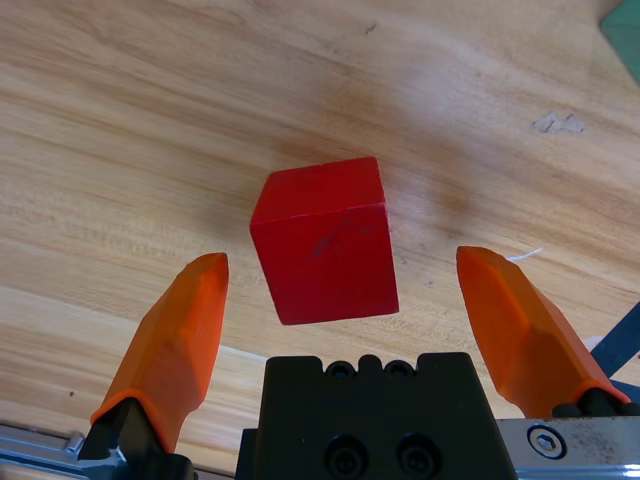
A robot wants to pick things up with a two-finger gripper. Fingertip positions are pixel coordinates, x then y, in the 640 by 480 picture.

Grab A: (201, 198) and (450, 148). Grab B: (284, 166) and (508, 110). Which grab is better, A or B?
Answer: A

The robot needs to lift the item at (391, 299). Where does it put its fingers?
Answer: [[249, 236], [417, 211]]

